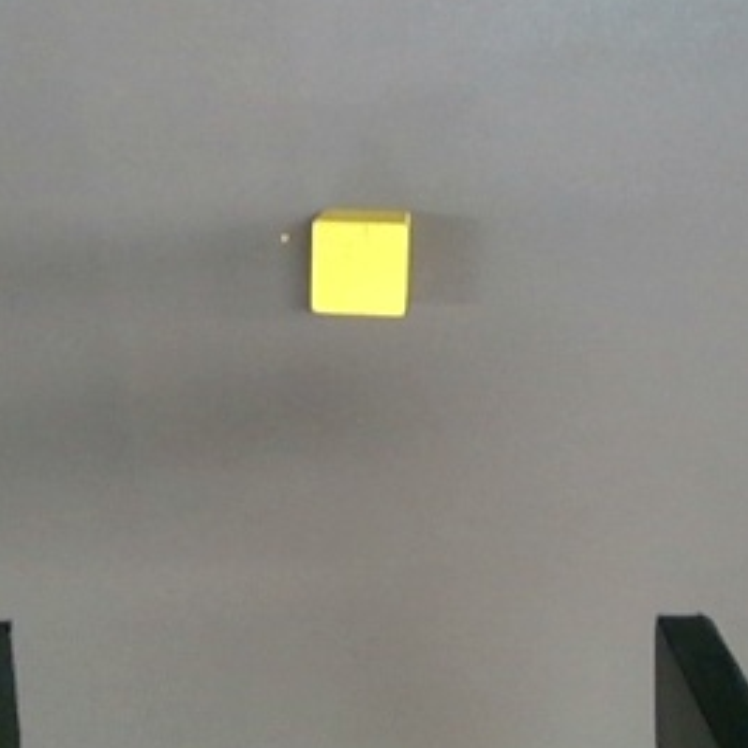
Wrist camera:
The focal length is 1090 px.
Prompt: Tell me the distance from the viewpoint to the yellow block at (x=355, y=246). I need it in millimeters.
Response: 564

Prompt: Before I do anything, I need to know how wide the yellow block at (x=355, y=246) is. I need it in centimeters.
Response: 5.0

